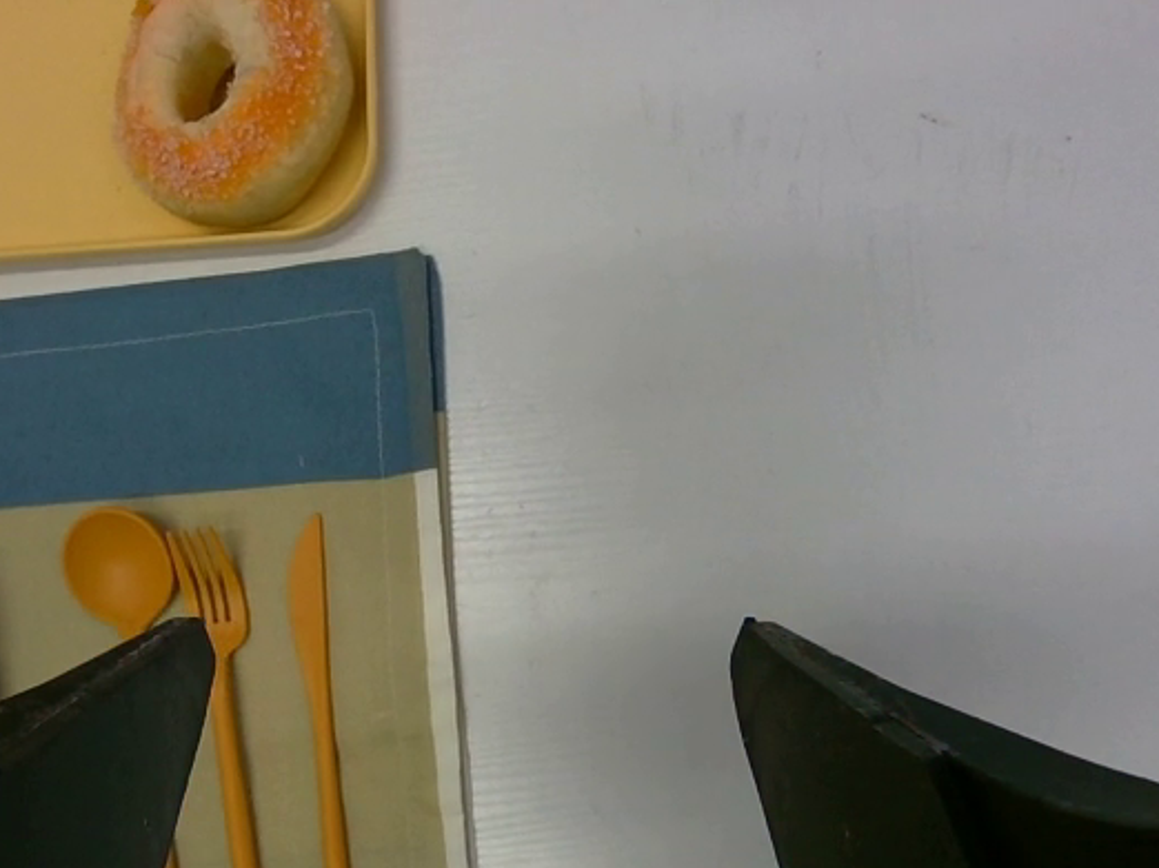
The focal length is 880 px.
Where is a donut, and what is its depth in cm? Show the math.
Pixel: (234, 101)
Endpoints: (116, 107), (349, 107)
Apparent size = 349 − 116 = 233 px
True size ≈ 8.1 cm
Depth = focal length × true size ÷ apparent size = 880 × 8.1 ÷ 233 = 30.6 cm
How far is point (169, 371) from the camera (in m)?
0.33
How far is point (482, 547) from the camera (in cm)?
31.2
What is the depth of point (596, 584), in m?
0.31
